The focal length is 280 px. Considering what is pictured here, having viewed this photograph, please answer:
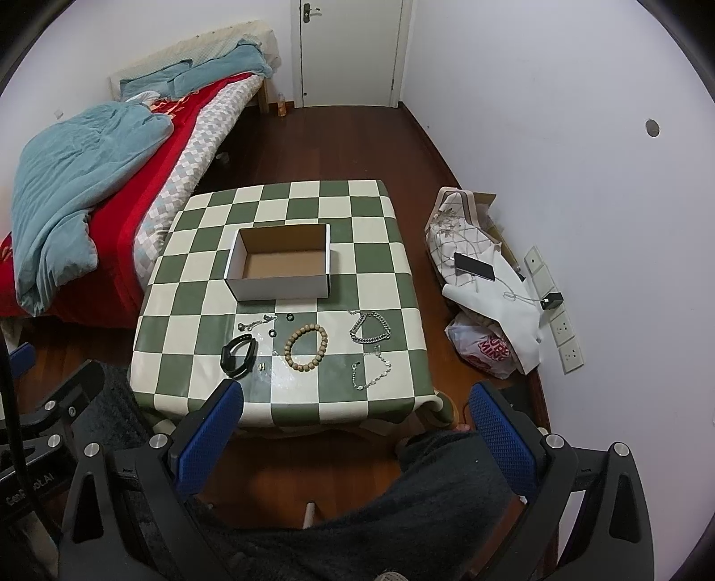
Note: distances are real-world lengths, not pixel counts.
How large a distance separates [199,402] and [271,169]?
145.3 cm

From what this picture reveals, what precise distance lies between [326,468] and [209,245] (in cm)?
68.9

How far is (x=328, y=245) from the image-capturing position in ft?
1.55

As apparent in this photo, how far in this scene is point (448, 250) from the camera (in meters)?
0.90

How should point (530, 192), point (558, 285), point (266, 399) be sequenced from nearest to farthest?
point (266, 399) < point (558, 285) < point (530, 192)

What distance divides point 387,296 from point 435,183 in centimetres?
123.6

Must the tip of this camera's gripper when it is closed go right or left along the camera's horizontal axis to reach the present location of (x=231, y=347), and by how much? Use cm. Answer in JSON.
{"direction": "left", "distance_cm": 20.8}

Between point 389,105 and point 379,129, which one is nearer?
point 379,129

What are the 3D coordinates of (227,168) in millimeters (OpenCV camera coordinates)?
(-815, -859, 1458)

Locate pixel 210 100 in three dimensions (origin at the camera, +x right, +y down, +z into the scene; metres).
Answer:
(-0.798, -1.114, 1.041)

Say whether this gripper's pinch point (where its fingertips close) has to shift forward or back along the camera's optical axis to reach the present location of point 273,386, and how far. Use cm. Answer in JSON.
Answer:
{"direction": "forward", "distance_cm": 28.6}

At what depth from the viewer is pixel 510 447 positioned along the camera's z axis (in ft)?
0.23

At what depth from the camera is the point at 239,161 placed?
1.50 meters

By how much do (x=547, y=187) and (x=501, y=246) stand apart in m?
0.32

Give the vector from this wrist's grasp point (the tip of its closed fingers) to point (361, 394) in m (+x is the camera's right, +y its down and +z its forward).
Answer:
(0.007, 0.106, 0.288)

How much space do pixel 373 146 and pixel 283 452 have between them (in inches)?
70.33

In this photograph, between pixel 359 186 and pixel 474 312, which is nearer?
pixel 359 186

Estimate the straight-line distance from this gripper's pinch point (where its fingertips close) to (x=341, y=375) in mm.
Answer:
314

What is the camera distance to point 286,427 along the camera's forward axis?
1.373 ft

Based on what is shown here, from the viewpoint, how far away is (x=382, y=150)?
1607 mm

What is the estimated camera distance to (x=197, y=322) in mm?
461

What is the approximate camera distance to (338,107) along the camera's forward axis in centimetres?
201.4

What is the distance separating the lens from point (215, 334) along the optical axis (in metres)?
0.45

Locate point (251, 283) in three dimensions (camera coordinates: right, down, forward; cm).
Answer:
(-17.7, -3.5, 44.4)

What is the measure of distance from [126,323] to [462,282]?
44.28 inches

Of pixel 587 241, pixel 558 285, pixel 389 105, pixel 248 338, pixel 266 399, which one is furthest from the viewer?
pixel 389 105

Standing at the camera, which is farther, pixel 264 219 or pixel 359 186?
pixel 359 186
